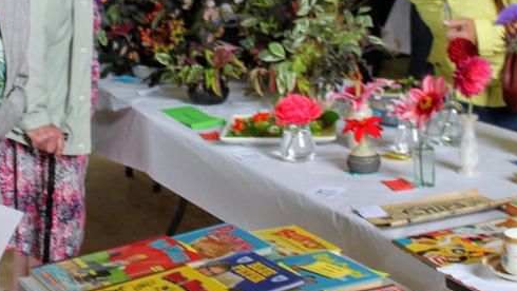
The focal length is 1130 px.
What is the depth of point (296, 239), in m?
2.105
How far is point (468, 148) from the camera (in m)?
2.443
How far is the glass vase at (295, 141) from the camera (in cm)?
267.2
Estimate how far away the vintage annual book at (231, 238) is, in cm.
207.6
